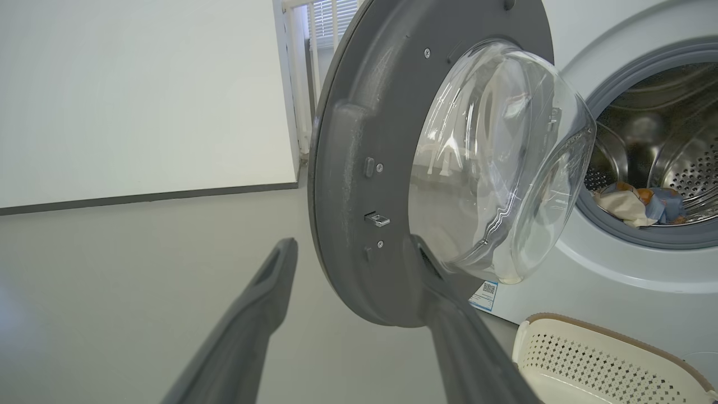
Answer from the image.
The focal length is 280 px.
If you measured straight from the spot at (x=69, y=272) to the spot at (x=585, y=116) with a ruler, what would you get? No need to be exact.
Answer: ~136 cm
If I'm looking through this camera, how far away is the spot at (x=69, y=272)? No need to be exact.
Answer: Looks like 84 cm.
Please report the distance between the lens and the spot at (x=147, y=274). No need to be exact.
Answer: It's 85 cm away.
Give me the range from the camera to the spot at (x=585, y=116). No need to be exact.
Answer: Depth: 30 cm.
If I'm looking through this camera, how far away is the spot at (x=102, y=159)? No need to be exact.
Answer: It's roughly 124 cm from the lens.
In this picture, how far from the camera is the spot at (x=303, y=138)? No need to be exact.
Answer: About 164 cm from the camera.
